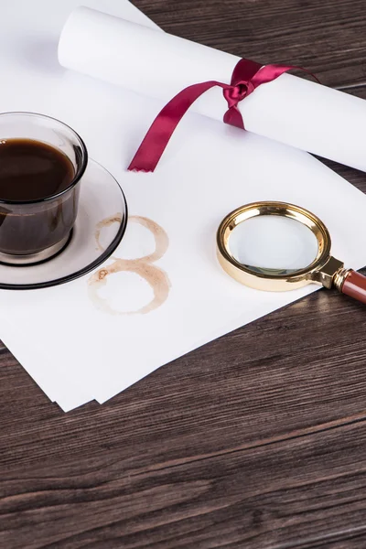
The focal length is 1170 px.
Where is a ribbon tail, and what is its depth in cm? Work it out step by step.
Position in the image: (166, 126)
Edge pixels: (132, 170), (209, 80)
Span in pixels = √((209 - 132)² + (170 - 80)²) = 118 px
Real span ≈ 8.6 cm
Depth = focal length × real span / span in pixels = 1170 × 8.6 / 118 = 85.3 cm
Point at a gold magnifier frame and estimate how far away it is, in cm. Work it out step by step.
Position in the image: (279, 280)
Edge pixels: (217, 232), (360, 274)
Span in pixels = √((360 - 217)² + (274 - 232)²) = 149 px
Real span ≈ 9.4 cm
Depth = focal length × real span / span in pixels = 1170 × 9.4 / 149 = 73.8 cm
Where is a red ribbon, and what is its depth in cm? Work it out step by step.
Position in the image: (190, 94)
Edge pixels: (128, 167), (300, 67)
Span in pixels = √((300 - 128)² + (167 - 67)²) = 199 px
Real span ≈ 14.4 cm
Depth = focal length × real span / span in pixels = 1170 × 14.4 / 199 = 84.7 cm
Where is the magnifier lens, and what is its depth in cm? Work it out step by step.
Position in the image: (273, 244)
Edge pixels: (229, 241), (317, 249)
Span in pixels = √((317 - 229)² + (249 - 241)²) = 88 px
Real span ≈ 5.7 cm
Depth = focal length × real span / span in pixels = 1170 × 5.7 / 88 = 75.8 cm
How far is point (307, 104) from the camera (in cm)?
83.9
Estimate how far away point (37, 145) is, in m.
0.761
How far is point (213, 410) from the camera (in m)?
0.694
